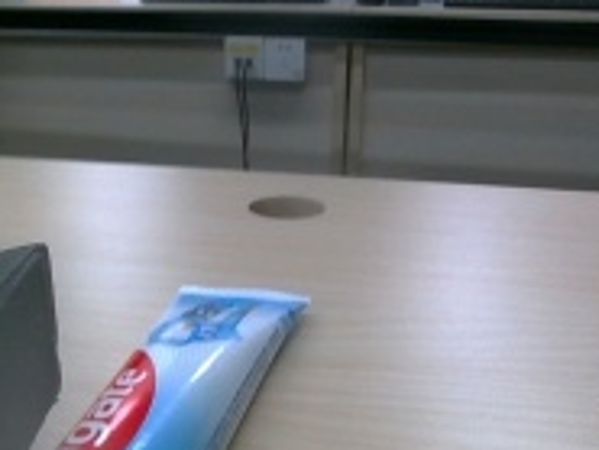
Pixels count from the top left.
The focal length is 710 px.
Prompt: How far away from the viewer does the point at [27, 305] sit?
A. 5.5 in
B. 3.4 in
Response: B

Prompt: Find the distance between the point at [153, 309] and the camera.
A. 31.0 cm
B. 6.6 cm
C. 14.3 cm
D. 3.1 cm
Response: A

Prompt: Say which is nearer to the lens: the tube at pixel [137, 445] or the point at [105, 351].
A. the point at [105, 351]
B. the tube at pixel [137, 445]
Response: B

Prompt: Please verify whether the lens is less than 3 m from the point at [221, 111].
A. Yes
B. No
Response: A

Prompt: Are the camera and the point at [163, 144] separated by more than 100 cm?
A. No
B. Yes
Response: B

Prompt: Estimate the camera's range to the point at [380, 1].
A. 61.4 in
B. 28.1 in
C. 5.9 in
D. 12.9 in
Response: A

